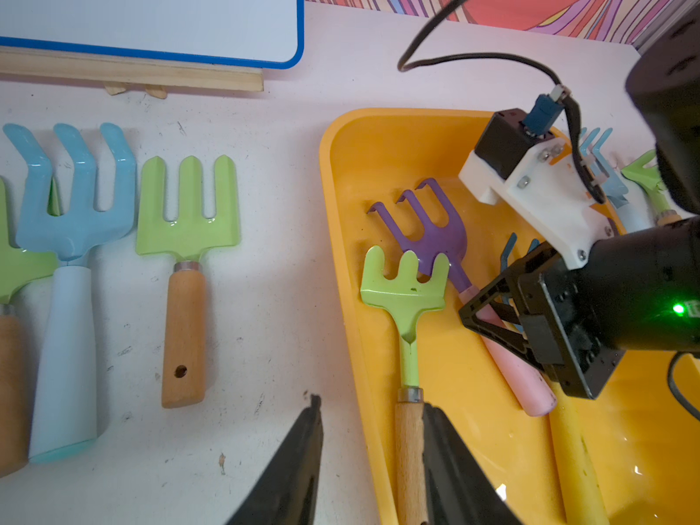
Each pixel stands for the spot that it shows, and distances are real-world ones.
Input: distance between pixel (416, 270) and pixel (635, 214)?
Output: 32.1 cm.
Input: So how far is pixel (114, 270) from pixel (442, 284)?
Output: 24.6 cm.
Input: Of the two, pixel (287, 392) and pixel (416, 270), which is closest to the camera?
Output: Pixel (287, 392).
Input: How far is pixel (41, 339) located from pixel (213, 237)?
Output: 11.4 cm.
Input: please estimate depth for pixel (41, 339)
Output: 19.7 cm.
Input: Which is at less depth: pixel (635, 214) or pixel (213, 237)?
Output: Pixel (213, 237).
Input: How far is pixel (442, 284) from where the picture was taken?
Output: 24.1 cm.
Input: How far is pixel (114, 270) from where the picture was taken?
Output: 22.0 cm.
